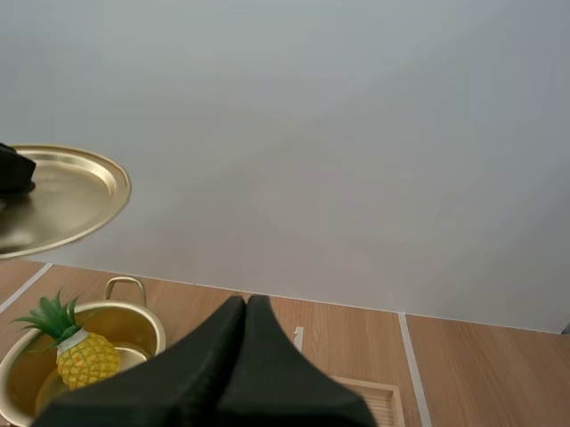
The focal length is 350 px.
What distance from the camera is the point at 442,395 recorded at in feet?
1.454

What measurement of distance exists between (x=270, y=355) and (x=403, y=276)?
48.9 centimetres

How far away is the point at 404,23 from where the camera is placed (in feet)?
1.133

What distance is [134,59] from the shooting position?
0.397 metres

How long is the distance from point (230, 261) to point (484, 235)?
14.63 inches

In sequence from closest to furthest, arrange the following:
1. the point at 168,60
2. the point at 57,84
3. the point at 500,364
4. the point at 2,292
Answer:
the point at 168,60
the point at 57,84
the point at 500,364
the point at 2,292

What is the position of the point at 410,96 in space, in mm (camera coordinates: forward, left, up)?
(383, -137, 135)

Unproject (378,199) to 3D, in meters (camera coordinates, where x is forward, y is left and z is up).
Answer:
(0.458, -0.120, 0.023)

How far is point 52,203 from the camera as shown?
0.288m

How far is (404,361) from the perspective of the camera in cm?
48.5

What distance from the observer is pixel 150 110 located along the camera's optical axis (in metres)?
0.429

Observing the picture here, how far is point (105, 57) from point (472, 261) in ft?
1.801

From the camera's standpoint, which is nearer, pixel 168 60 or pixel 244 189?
pixel 168 60

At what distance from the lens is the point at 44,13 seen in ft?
1.253

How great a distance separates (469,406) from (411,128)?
0.357m

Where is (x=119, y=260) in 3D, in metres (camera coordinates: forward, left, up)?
(0.580, 0.283, -0.073)

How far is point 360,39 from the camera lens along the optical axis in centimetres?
35.8

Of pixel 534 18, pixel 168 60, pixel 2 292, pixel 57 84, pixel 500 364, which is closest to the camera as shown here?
pixel 534 18

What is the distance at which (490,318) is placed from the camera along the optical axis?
21.55 inches

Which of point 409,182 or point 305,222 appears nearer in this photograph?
point 409,182

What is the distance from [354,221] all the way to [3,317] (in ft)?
1.731

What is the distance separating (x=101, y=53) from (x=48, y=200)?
208mm

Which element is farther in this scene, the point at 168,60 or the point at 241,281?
the point at 241,281
